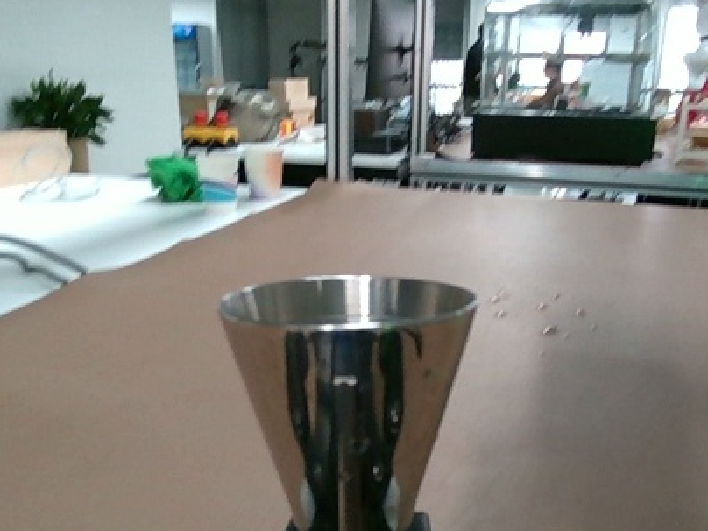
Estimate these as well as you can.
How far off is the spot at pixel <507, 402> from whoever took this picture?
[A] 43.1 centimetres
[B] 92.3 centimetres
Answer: A
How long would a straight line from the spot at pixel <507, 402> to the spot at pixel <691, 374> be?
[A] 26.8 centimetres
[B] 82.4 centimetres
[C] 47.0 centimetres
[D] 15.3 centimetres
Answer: D
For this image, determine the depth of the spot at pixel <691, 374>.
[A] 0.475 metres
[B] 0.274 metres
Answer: A
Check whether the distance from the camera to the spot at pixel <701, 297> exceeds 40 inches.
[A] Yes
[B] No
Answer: B
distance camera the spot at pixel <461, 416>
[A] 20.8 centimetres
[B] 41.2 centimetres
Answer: B
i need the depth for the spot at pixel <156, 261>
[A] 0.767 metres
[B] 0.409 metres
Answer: A
